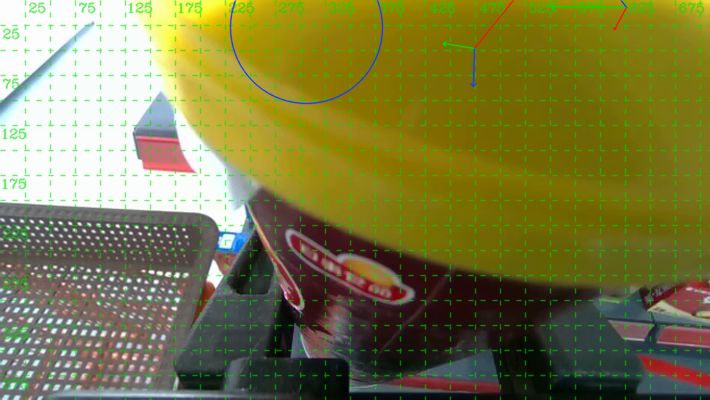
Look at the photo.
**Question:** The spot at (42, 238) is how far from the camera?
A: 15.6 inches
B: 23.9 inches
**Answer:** A

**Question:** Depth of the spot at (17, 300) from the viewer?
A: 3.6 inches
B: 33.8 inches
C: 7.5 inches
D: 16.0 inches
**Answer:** D

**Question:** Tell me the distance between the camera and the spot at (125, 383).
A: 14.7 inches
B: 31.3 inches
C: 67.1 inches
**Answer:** A

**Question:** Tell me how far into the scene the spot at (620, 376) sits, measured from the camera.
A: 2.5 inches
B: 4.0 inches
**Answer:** A

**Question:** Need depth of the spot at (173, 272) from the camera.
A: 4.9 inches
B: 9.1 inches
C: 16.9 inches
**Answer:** C

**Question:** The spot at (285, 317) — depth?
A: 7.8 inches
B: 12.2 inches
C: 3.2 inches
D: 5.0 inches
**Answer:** C

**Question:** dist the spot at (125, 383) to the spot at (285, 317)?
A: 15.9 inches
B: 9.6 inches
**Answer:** A

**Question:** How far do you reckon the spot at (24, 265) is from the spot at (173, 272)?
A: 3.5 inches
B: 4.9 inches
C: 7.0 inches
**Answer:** C

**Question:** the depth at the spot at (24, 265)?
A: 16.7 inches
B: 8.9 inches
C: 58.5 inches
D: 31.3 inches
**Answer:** A

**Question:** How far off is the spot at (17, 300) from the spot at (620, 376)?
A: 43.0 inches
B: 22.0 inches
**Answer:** B

